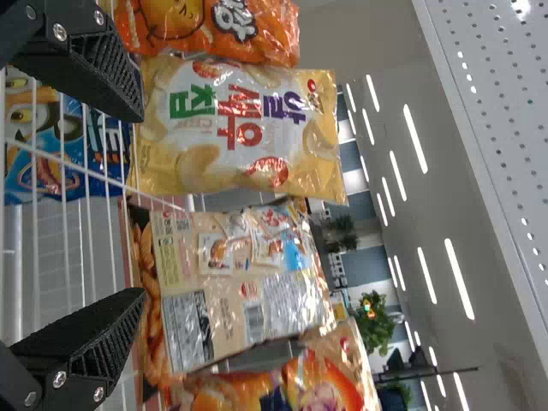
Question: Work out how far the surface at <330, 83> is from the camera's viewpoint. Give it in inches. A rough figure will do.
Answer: 17 in.

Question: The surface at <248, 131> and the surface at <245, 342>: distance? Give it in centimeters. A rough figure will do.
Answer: 21 cm.

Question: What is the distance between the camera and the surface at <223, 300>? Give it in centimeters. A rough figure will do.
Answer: 29 cm.

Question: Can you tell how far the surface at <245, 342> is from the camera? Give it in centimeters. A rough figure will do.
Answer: 30 cm.

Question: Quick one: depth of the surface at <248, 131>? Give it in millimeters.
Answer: 363 mm.

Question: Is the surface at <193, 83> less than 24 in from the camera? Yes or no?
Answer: Yes.

